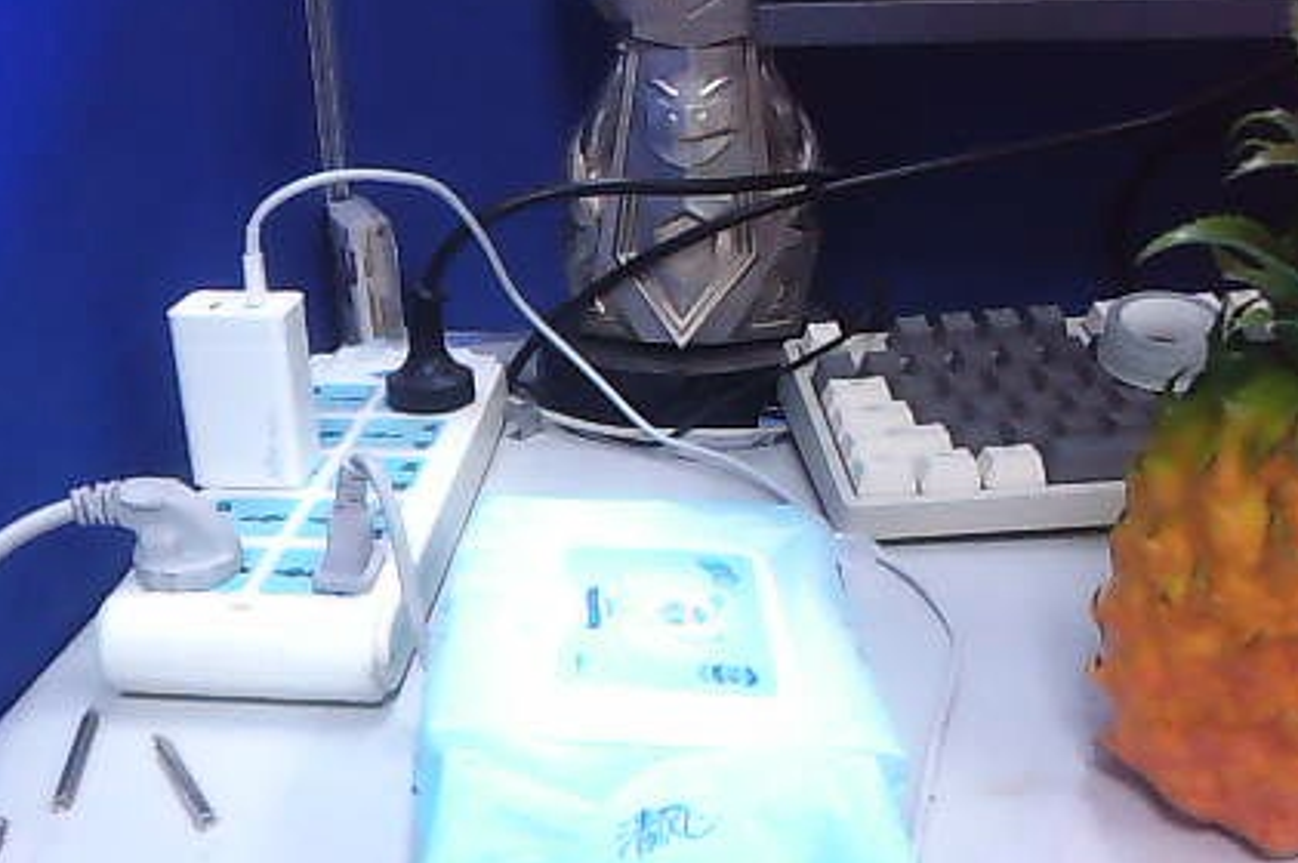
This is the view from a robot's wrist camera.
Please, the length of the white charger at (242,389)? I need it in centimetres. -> 7.5 cm
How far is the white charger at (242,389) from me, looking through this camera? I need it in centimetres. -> 51.6 cm
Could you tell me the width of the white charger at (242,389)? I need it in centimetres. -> 4.9 cm
